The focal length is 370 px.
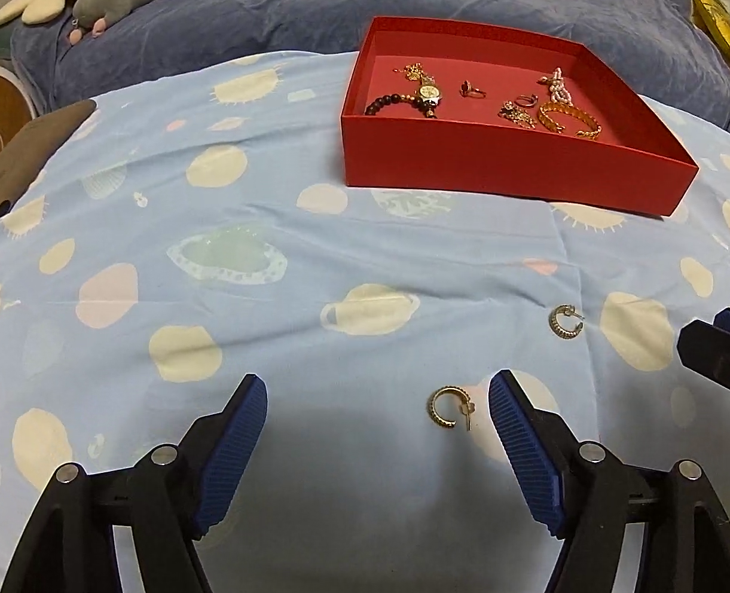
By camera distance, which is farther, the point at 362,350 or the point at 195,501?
the point at 362,350

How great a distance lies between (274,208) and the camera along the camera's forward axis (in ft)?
0.676

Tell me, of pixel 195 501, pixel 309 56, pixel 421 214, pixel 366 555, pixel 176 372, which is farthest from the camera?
pixel 309 56

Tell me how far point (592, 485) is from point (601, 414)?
95 millimetres

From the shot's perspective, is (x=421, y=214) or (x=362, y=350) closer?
(x=362, y=350)

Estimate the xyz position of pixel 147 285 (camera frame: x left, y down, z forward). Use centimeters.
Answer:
(11.9, -0.5, 17.7)

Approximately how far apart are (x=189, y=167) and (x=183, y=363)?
5.97 inches

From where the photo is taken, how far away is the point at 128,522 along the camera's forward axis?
0.201 feet

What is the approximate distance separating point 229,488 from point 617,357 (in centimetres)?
17.4

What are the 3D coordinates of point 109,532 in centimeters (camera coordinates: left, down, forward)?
(6.2, 5.7, 5.9)

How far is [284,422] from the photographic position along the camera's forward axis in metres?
0.140

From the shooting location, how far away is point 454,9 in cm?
59.6

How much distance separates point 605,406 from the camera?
0.452 feet

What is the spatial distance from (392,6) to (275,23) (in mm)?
253

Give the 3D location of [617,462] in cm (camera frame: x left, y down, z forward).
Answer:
(-5.8, 3.9, 6.5)

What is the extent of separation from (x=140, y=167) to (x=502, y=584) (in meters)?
0.333

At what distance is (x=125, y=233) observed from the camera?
20.0 centimetres

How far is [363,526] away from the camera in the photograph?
4.63 inches

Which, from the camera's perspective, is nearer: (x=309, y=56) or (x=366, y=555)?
(x=366, y=555)

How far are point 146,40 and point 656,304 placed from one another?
1.043m

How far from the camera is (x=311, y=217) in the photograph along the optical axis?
20.1 centimetres

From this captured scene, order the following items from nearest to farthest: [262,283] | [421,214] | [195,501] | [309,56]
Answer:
[195,501] < [262,283] < [421,214] < [309,56]

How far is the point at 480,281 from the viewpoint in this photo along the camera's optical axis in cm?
17.5
